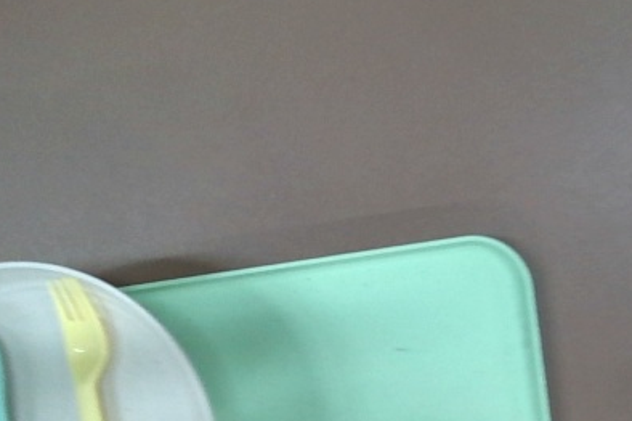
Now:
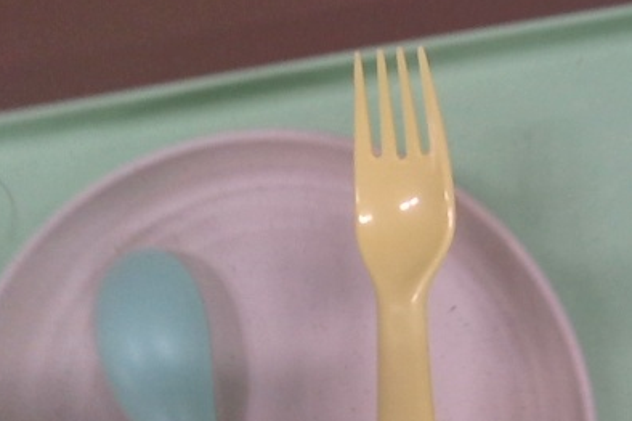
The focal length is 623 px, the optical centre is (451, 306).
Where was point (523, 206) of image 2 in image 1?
[276, 358]
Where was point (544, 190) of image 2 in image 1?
[287, 350]
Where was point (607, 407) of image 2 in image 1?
out of view
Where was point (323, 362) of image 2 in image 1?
out of view
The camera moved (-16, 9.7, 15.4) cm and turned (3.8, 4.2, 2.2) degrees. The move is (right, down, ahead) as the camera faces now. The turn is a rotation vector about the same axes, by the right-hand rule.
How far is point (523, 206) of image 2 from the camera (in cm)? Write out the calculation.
Match in image 1: (276, 358)
Lens distortion: small
Corrected for the turn = (276, 358) rotated by (-3.8, -4.2, -2.2) degrees = (227, 409)
Parallax in x = 227 - 523 = -296 px
Pixels from centre = 227 - 451 = -224 px
Depth = (focal length × move right - pixels from centre × move ahead) / parallax = (623 × (-16) - (-224) × 15.4) / (-296) = (-9968 - (-3449.6)) / (-296) = -6518.4 / (-296) = 22.0 cm
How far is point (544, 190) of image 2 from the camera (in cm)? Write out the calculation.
Match in image 1: (287, 350)
Lens distortion: small
Corrected for the turn = (287, 350) rotated by (-3.8, -4.2, -2.2) degrees = (238, 401)
Parallax in x = 238 - 544 = -306 px
Pixels from centre = 238 - 451 = -213 px
Depth = (focal length × move right - pixels from centre × move ahead) / parallax = (623 × (-16) - (-213) × 15.4) / (-306) = (-9968 - (-3280.2)) / (-306) = -6687.8 / (-306) = 21.9 cm
